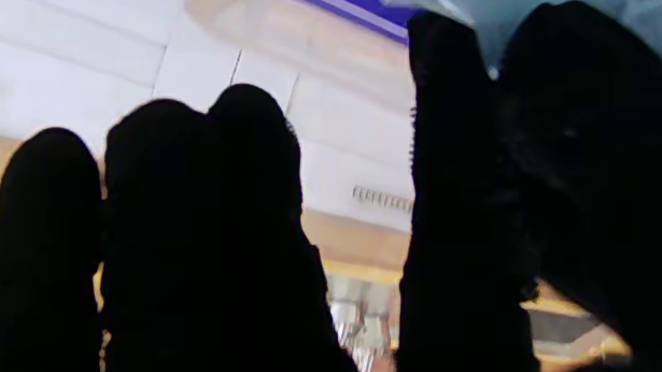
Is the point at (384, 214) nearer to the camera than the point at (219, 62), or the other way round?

The point at (219, 62).

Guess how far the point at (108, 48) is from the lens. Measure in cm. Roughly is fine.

About 33 centimetres.

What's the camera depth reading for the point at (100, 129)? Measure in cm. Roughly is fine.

About 34 centimetres.

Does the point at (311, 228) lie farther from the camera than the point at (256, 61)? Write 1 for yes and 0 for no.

1

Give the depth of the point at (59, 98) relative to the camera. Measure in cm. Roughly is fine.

About 32 centimetres.

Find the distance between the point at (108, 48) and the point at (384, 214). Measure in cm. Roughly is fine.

About 26 centimetres.

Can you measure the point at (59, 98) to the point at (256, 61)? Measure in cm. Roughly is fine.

About 13 centimetres.

